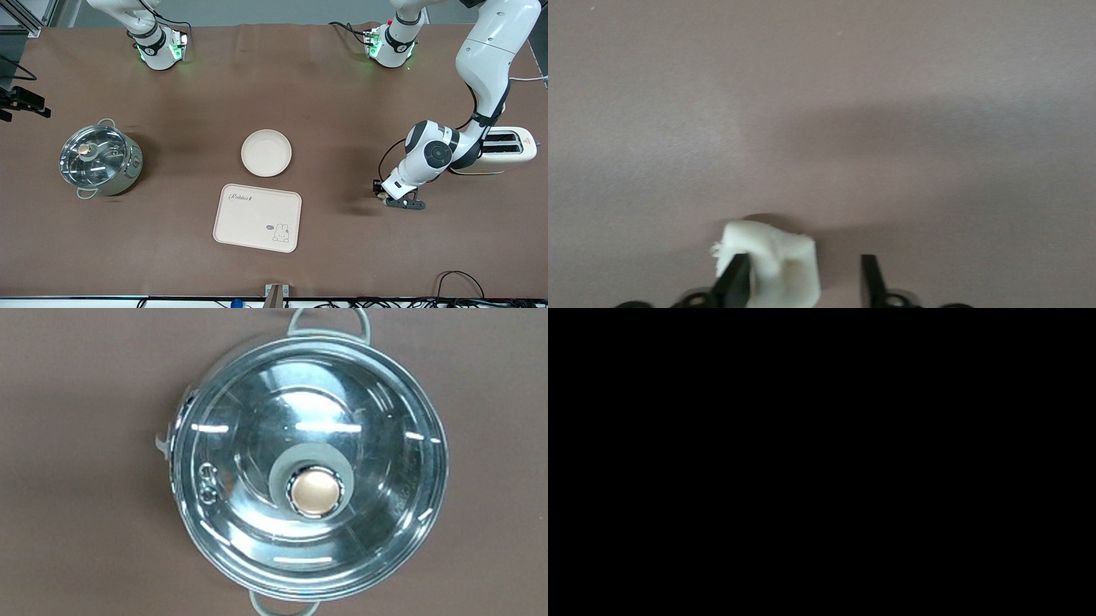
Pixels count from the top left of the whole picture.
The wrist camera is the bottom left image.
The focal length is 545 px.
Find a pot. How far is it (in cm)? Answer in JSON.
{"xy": [306, 471], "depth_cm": 42.4}
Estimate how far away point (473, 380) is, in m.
0.591
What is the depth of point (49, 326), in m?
0.594
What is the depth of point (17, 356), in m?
0.602
